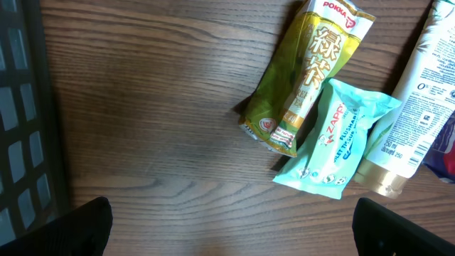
Q1. Which way should the end effector shift to line up with the green packet @ [318, 173], left or right?
A1. Right, that's it.

Q2. hmm, the tube @ [405, 132]... left of my hand or right?
A2. That's right.

Q3. What advance is still needed to bring the fingertips level with the green packet @ [318, 173], in m?
A3. Approximately 0.117 meters.

Q4. How far must you still advance to be level with the tube @ [405, 132], in m?
A4. Around 0.120 meters forward.

